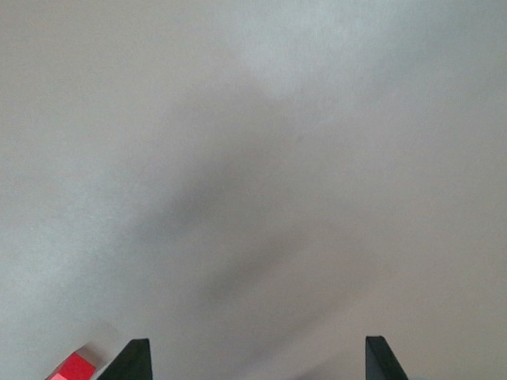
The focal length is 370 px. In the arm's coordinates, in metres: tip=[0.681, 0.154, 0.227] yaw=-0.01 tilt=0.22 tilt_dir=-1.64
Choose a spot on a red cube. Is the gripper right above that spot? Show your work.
Red cube: at (75, 369)
Going straight down, the gripper lands at: (272, 195)
Offset right in the image ≈ -0.237 m
Offset up in the image ≈ -0.204 m
Image right, in the arm's axes = (cos(yaw), sin(yaw)) = (cos(-0.01), sin(-0.01)) = (1.000, -0.010)
Image up, in the arm's axes = (-sin(yaw), cos(yaw)) = (0.010, 1.000)
Move = offset right * image right + offset up * image up = -0.237 * (1.000, -0.010) + (-0.204) * (0.010, 1.000) = (-0.239, -0.202) m
New position = tip + move = (0.681, 0.154) + (-0.239, -0.202) = (0.442, -0.048) m
Length of the move = sqrt((-0.239)^2 + (-0.202)^2) = 0.313 m
Lined up (within 0.02 m)? 0.313 >= 0.02, so no
